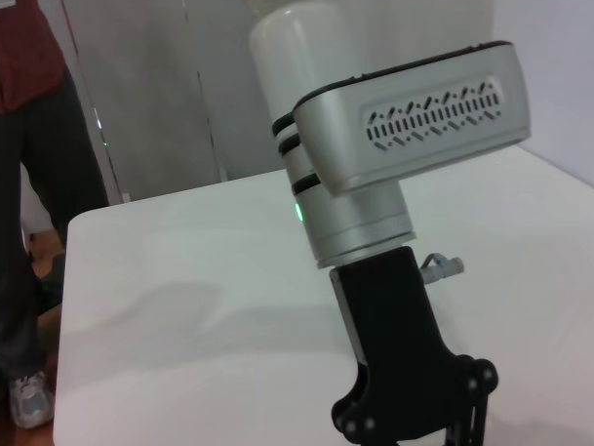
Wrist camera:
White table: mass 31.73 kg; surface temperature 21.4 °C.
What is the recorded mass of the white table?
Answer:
The recorded mass of the white table is 31.73 kg.
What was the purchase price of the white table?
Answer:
The purchase price of the table cannot be determined from the photo.
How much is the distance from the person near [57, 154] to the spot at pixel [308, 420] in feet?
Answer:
roughly 3.6 ft
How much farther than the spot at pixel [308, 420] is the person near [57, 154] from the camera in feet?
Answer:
roughly 3.0 ft
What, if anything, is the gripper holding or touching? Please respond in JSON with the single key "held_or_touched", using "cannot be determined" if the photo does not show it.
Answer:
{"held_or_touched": "cannot be determined"}
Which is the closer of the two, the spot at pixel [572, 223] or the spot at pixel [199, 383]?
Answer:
the spot at pixel [199, 383]
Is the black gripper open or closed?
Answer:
It cannot be determined whether the gripper is open or closed, because its fingertips are outside the frame.
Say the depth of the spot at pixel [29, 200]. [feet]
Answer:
roughly 6.8 ft
